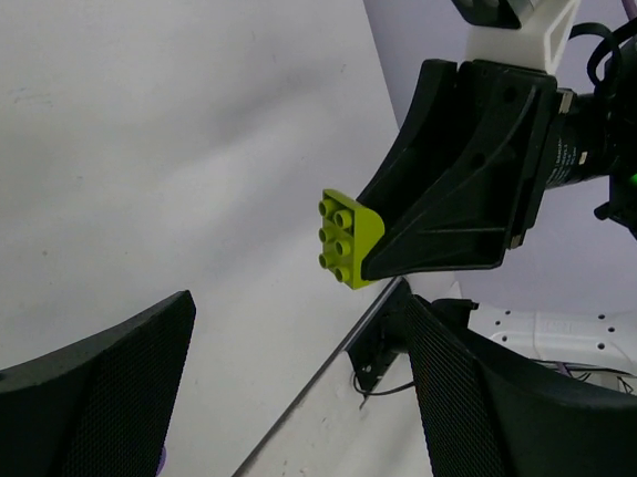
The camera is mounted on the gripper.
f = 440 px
The depth at the point at [7, 422] is 0.060 metres.
The distance from the camera to the point at [237, 379] is 0.448 metres.
The depth at the point at [369, 158] is 0.688 metres.
The real-world distance between the point at [432, 4] and the point at [157, 428] is approximately 0.734 metres.
From the look of it, the point at [432, 4] is 0.679 metres from the camera.
